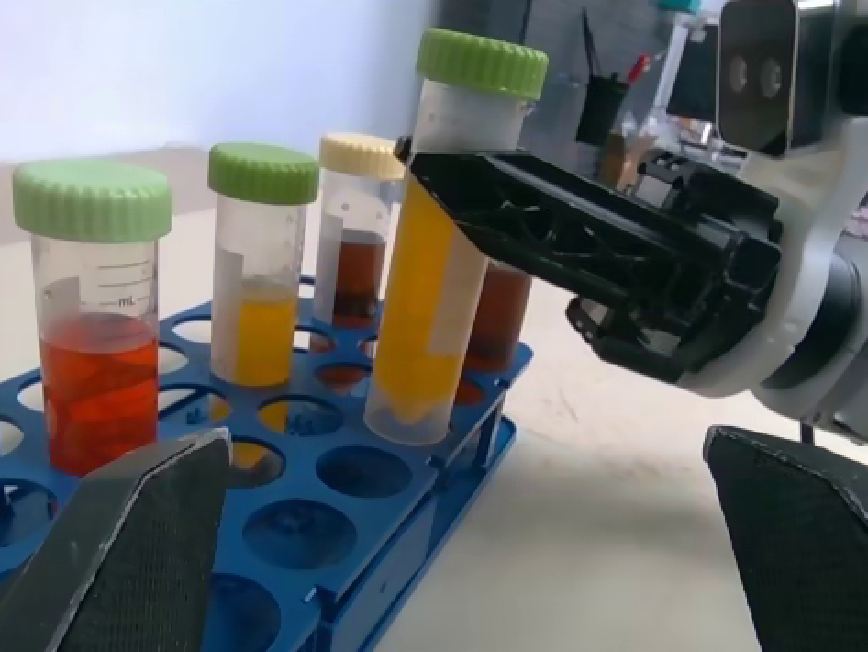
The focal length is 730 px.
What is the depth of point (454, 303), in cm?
20.7
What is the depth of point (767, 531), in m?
0.085
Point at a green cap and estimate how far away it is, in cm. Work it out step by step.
Position in the image: (98, 202)
Opposite edges: (13, 201), (171, 201)
Span in the image = 171 − 13 = 158 px
Physical span ≈ 3.3 cm
Depth = focal length × physical span ÷ span in the image = 730 × 3.3 ÷ 158 = 15.2 cm
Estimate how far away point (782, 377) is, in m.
0.226
